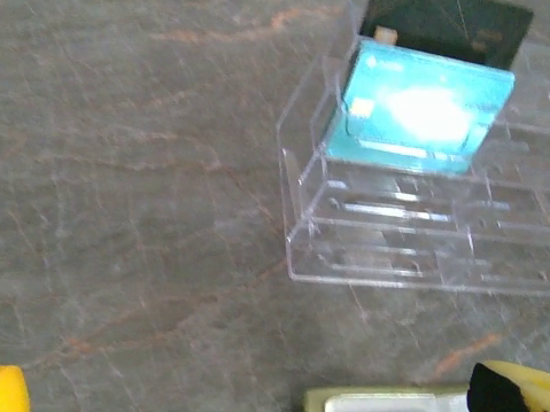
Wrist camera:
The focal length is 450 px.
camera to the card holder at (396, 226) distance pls Approx. 25.8 centimeters
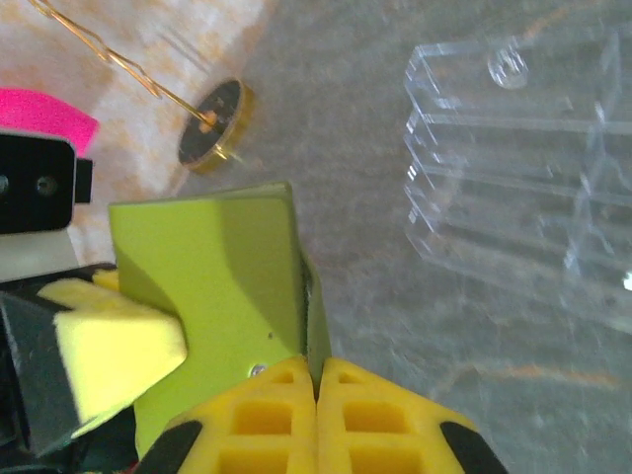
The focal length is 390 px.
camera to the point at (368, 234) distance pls Approx. 32.9 centimeters
